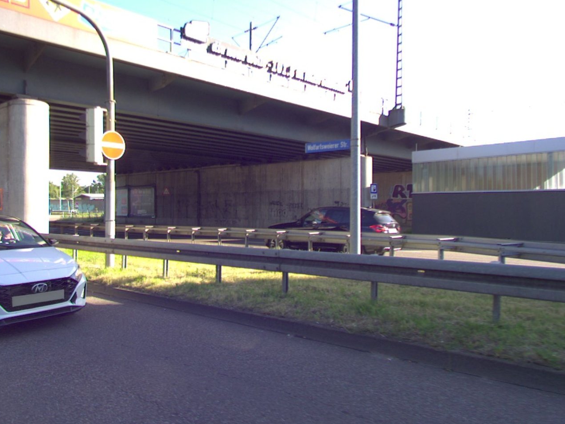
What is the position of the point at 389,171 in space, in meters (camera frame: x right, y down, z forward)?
(10.04, -3.73, 43.73)

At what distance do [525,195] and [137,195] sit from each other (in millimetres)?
30074

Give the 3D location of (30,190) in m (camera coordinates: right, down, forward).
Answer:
(-7.97, -0.67, 13.16)

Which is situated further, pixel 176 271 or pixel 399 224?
pixel 399 224

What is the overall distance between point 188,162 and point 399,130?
15396 millimetres

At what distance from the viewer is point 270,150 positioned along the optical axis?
28664 mm

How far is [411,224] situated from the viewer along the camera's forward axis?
13050 millimetres

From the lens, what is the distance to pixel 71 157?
97.4ft

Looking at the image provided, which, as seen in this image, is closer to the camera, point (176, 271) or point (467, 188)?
point (176, 271)

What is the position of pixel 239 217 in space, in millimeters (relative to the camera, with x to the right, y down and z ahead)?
(-3326, 401, 33044)

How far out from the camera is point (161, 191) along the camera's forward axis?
3796 centimetres

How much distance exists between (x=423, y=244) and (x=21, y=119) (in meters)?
12.1

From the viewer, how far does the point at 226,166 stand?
1340 inches

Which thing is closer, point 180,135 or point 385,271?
point 385,271

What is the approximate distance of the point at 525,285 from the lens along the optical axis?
440 centimetres

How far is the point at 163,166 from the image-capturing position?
118 feet

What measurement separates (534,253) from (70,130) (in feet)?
62.3

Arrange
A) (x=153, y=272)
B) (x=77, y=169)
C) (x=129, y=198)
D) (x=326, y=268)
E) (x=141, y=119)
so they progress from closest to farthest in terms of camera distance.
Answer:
1. (x=326, y=268)
2. (x=153, y=272)
3. (x=141, y=119)
4. (x=77, y=169)
5. (x=129, y=198)

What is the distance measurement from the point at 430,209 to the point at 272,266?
71.8 ft

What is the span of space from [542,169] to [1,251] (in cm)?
2426

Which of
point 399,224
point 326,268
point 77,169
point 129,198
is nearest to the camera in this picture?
point 326,268

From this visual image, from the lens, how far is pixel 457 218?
25.4 meters

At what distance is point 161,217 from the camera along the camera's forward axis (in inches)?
1493
